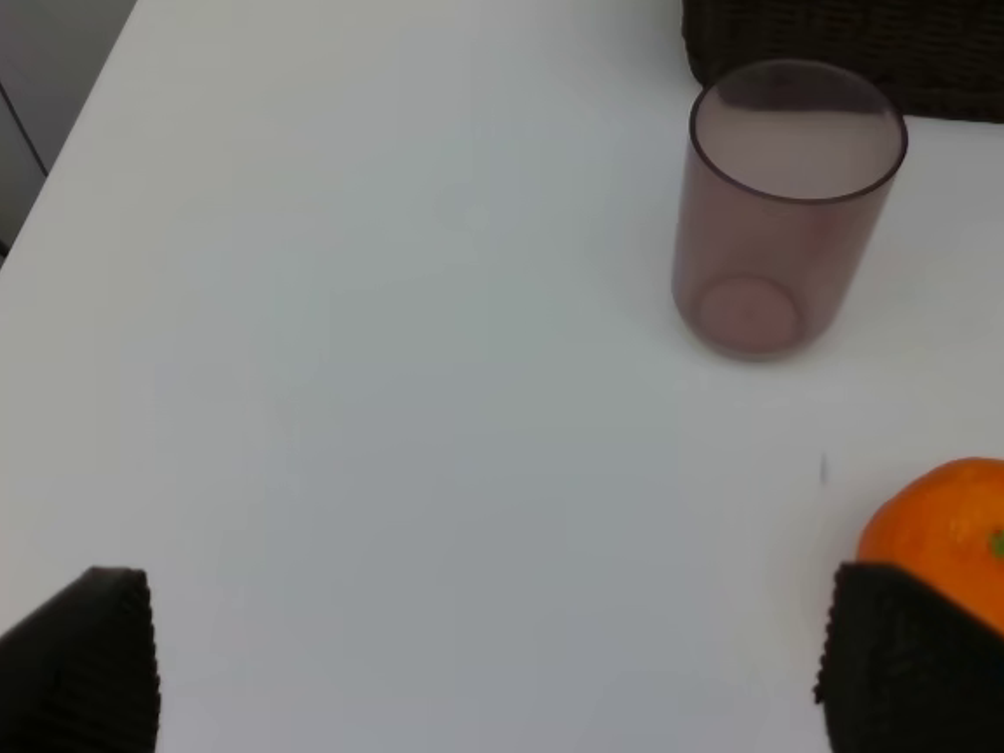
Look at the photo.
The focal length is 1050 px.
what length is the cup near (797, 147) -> 10.3 cm
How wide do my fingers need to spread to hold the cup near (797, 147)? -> 6.0 cm
